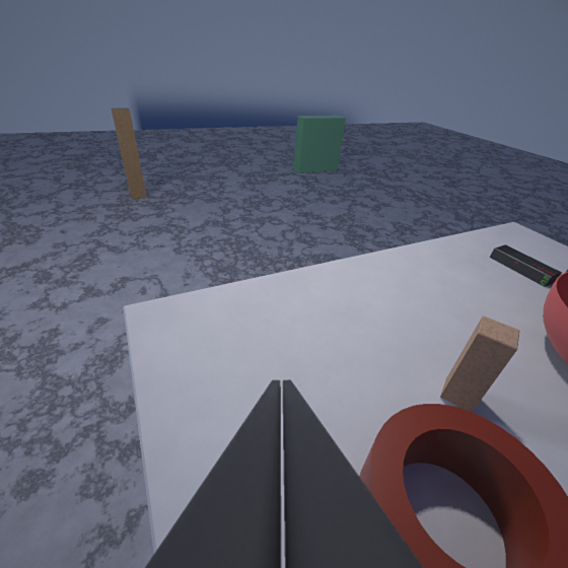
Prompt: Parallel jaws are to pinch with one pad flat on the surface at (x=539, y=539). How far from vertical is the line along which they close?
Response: around 90°

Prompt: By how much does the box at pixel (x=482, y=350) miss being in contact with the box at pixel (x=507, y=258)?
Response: around 25 cm

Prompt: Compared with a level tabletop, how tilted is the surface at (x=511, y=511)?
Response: around 90°

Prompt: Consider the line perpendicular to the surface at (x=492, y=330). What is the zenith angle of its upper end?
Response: around 0°

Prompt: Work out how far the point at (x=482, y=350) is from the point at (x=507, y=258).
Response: around 31 cm

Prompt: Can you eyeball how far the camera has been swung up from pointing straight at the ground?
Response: around 53°

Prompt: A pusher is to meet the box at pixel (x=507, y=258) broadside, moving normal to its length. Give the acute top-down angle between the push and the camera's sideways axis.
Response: around 32°

